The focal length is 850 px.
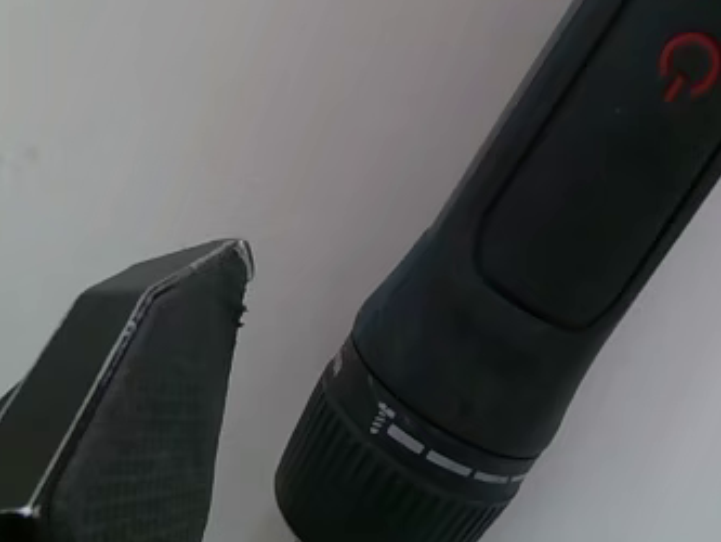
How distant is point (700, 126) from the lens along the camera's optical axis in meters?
0.11

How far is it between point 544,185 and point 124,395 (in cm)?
6.6

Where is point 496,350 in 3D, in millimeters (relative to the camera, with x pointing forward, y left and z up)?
(121, -20, -11)

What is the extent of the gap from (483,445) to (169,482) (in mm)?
55

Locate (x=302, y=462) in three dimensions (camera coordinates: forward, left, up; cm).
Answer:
(13.4, 0.8, -2.9)

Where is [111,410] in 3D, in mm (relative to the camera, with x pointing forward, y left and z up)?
(71, 19, -11)

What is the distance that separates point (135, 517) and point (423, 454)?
5.6 cm

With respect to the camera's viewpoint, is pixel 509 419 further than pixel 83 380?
Yes

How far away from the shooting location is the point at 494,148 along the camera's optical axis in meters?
0.12

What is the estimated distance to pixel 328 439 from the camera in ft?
0.42

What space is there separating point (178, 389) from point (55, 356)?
13 mm

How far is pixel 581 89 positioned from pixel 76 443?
0.08m

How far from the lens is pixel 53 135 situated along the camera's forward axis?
16.5cm

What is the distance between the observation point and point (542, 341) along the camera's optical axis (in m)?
0.12

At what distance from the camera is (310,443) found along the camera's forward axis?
0.433 ft

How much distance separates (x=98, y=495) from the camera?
6.9 centimetres

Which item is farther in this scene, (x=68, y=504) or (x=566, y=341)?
(x=566, y=341)

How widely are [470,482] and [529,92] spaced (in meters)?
0.06

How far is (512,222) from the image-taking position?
0.388 ft

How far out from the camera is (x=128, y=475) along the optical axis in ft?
0.24

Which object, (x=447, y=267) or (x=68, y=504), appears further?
(x=447, y=267)
